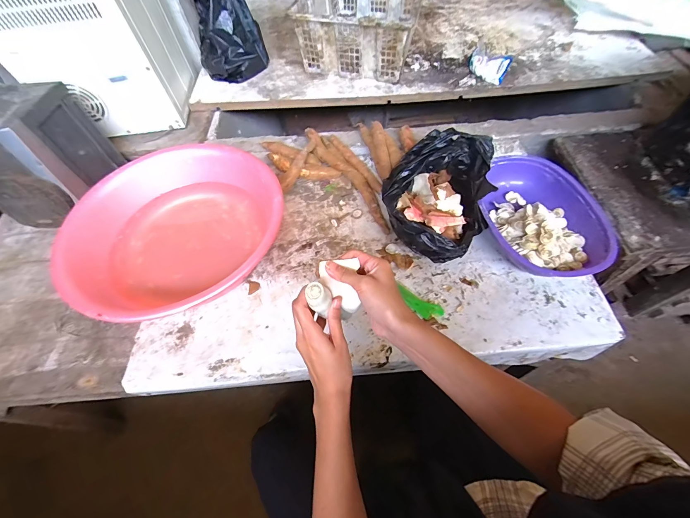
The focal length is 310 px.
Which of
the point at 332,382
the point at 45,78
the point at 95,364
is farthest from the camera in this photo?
the point at 45,78

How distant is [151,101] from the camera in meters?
0.788

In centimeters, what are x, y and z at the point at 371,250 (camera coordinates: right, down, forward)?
(5.7, -1.9, 65.8)

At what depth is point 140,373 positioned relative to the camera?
545 mm

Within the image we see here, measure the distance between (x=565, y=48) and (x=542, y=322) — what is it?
945mm

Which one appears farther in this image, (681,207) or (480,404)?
(681,207)

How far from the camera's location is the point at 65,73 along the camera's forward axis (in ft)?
2.356

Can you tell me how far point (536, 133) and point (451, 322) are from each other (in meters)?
0.578

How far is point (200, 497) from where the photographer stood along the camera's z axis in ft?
3.025

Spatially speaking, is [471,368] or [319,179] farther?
[319,179]

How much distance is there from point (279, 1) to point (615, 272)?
1.491 m

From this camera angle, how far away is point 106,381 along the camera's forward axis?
54.8cm

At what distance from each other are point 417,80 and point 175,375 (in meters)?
0.986

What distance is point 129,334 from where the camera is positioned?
58.5cm

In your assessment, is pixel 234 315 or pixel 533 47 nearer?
pixel 234 315

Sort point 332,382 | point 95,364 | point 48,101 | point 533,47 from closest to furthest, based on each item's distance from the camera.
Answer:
point 332,382, point 95,364, point 48,101, point 533,47

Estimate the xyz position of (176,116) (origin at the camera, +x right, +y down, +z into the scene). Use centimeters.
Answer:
(-45.3, -38.2, 82.5)

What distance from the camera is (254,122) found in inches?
43.46

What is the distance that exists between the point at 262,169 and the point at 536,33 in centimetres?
106.0

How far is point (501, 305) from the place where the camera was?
0.574 m

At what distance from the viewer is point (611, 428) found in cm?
26.7

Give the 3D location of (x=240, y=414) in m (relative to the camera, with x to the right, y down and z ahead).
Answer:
(-0.345, 0.516, 1.021)

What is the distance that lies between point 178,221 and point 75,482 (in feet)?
3.241
